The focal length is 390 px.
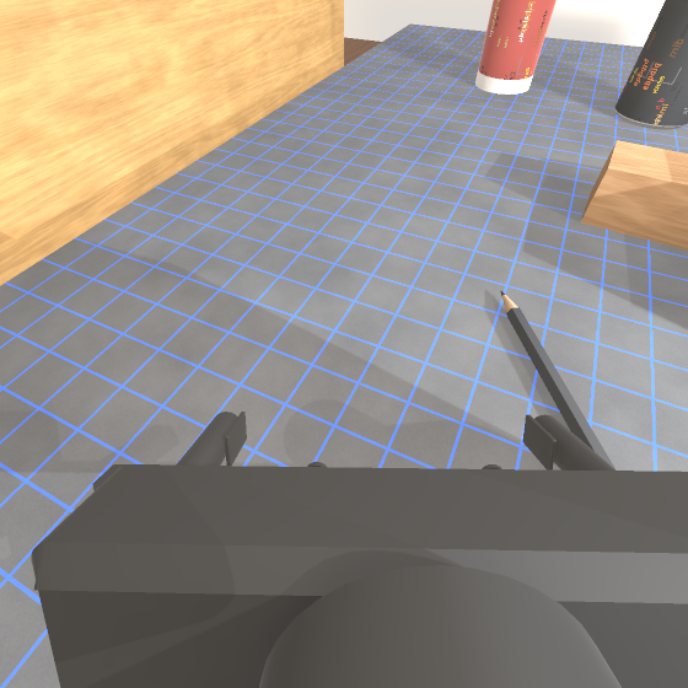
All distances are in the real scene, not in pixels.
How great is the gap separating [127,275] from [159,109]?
0.32 m

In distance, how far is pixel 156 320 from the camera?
0.23 metres

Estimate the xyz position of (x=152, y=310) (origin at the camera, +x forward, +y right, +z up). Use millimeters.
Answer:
(238, -116, 21)

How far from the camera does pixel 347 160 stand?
364 mm

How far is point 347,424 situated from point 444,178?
25.3cm

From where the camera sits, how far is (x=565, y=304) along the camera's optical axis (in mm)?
238

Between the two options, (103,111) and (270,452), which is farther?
(103,111)

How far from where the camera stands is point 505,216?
0.30 m

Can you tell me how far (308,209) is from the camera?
309 millimetres

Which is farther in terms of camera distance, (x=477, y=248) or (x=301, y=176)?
(x=301, y=176)

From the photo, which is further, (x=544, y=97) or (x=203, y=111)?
(x=203, y=111)

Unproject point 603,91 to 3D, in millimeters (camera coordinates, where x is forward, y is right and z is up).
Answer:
(476, 317, 308)

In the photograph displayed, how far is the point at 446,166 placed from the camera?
354 mm

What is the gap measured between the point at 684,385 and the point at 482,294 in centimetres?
11.2

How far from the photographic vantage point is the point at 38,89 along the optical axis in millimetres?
353

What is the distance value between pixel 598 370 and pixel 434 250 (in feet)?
0.42

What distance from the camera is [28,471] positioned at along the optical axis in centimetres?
17.3
